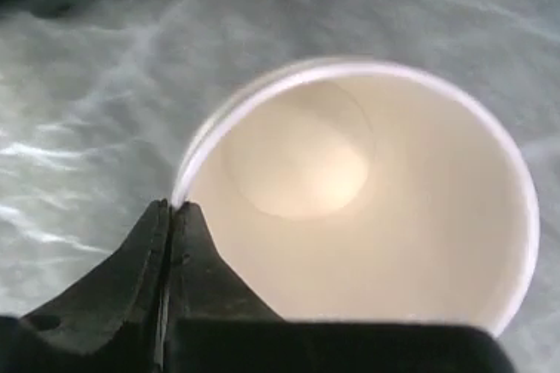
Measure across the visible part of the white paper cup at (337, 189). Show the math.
Actual size ≈ 9.5 cm
Endpoints: (176, 177), (537, 204)
Size in pixels = √((537 - 176)² + (204 - 177)²) = 362 px
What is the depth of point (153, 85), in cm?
29.7
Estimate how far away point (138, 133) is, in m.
0.300
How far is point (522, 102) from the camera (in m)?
0.334
